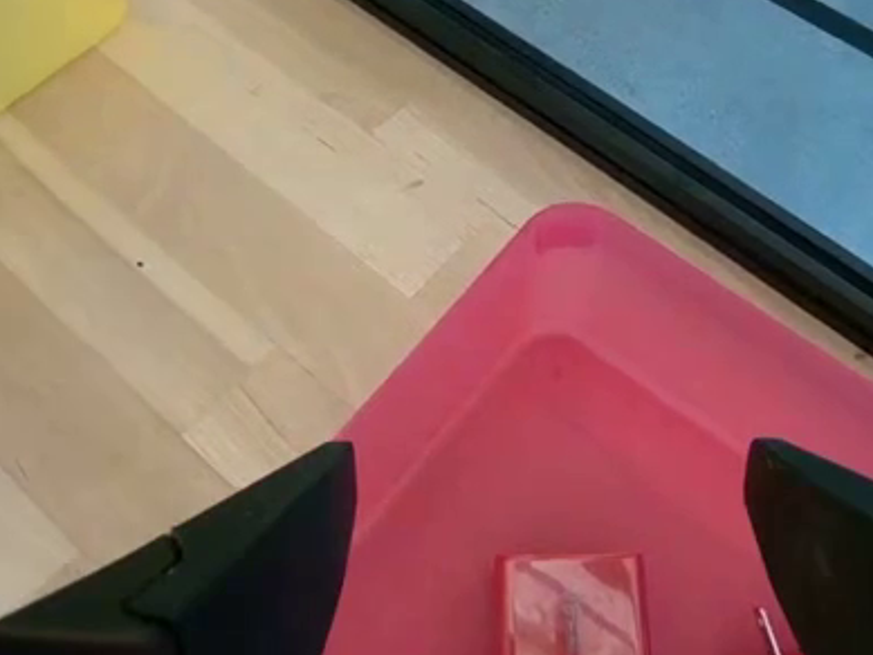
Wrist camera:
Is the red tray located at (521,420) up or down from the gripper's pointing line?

down

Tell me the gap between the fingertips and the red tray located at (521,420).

156 mm

